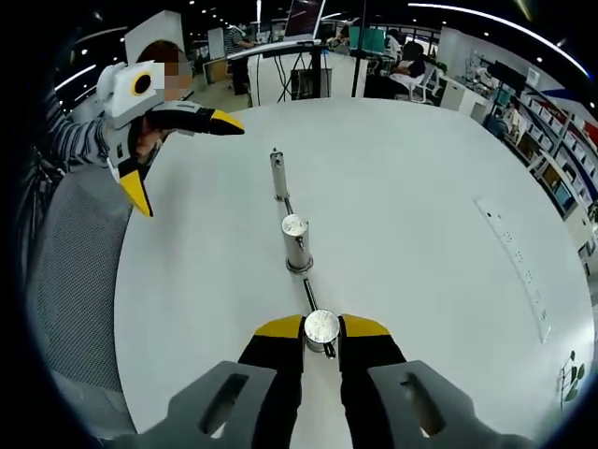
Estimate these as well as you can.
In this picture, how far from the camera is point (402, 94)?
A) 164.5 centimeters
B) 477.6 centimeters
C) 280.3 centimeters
A)
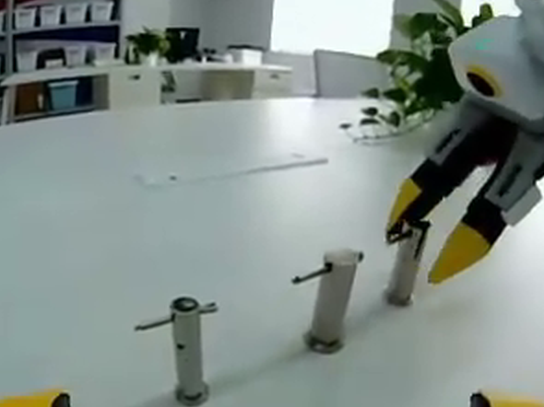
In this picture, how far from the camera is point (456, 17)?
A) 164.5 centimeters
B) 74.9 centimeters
B)
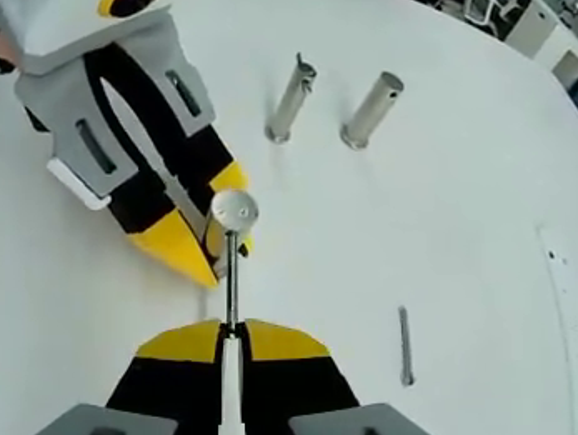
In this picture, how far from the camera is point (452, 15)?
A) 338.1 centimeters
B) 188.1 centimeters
B)
